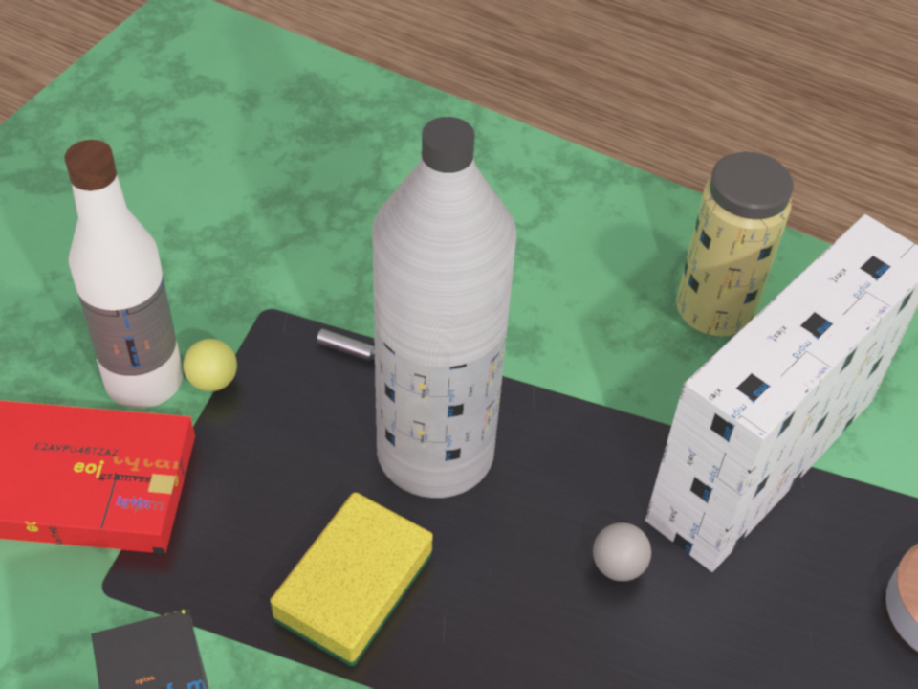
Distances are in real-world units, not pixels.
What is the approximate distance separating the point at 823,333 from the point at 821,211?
1656mm

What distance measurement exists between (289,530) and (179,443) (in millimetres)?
102

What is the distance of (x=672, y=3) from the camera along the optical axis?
2.81 m

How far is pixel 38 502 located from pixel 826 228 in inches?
71.25

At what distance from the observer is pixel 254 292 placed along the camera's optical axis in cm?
106.2

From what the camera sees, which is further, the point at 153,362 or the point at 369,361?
the point at 369,361

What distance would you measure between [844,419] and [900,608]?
0.502 ft

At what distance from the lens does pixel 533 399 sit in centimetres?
100.3

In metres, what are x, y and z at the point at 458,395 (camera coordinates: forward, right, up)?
(0.851, 0.000, -0.034)

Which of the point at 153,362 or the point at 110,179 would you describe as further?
the point at 153,362

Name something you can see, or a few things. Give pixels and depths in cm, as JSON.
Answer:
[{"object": "box", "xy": [783, 390], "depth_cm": 80.9}, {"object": "sponge", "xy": [352, 578], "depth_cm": 86.8}]

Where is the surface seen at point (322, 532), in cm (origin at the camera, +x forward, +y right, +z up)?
(89.1, -9.4, -12.9)

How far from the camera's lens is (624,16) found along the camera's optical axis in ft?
9.08

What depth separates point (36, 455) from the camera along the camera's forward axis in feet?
3.03

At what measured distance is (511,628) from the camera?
88.1cm

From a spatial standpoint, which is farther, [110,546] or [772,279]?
[772,279]

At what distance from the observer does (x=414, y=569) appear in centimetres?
88.9

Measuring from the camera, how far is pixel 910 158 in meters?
2.52
